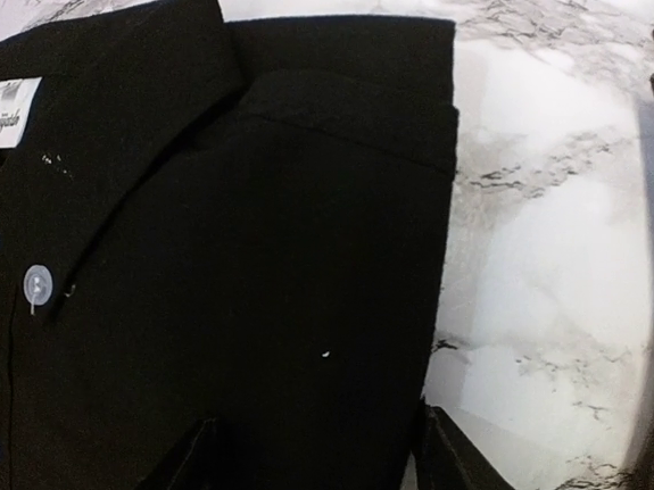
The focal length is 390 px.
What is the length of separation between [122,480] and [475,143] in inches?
5.53

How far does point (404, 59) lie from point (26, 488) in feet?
0.60

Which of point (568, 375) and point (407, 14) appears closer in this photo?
point (568, 375)

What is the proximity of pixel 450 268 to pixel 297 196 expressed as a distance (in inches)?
1.79

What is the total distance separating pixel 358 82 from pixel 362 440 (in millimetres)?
87

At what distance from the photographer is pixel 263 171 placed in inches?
3.55

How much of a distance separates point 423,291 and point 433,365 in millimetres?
25

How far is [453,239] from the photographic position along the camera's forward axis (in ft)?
0.34

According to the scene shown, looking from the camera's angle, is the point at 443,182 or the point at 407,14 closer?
the point at 443,182

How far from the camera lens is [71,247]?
0.09m

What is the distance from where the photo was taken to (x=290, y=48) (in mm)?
99

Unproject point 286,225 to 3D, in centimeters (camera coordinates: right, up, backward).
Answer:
(-0.9, 0.4, -8.9)

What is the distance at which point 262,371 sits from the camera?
0.09 m

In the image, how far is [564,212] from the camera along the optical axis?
0.10 meters

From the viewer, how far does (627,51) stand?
96 millimetres

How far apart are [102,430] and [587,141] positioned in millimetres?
163

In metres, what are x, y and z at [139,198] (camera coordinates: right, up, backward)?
(-0.048, 0.012, -0.092)

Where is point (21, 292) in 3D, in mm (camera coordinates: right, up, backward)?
(-92, -15, -93)

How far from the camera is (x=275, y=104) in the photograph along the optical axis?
92 millimetres

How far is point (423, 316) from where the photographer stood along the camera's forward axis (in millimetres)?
88
